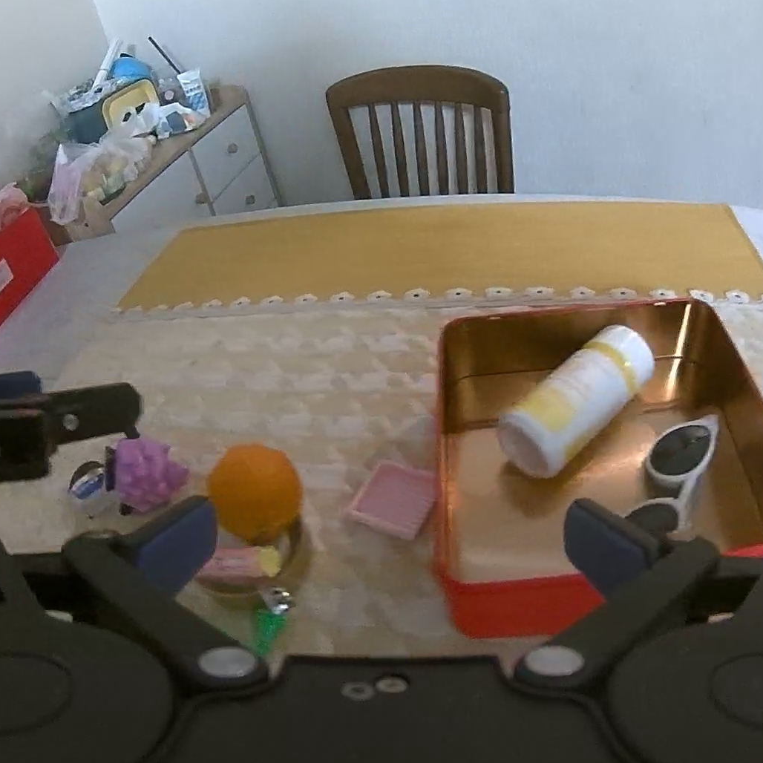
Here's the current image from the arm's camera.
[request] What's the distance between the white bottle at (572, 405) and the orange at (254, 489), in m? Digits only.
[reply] 0.175
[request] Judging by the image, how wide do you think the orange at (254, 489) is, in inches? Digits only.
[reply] 2.0
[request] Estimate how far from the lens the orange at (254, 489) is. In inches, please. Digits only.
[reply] 10.7
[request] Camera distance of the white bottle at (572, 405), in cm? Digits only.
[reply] 29.3
